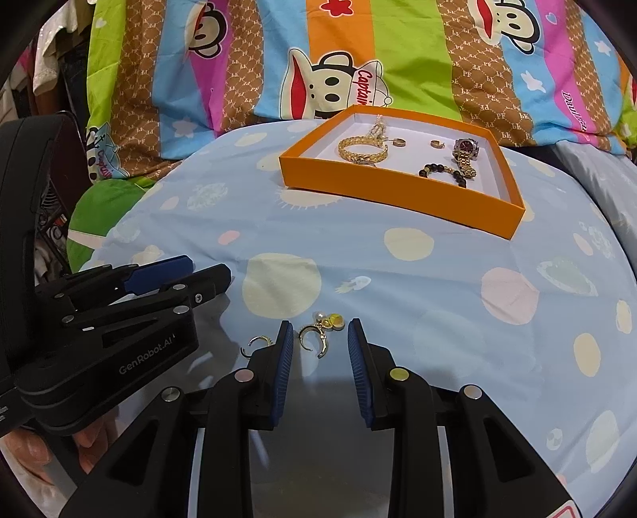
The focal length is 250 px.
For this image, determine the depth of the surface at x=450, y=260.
148 mm
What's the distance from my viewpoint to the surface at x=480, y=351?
108 mm
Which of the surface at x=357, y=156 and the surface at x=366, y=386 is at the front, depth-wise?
the surface at x=366, y=386
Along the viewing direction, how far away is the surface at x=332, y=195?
207 mm
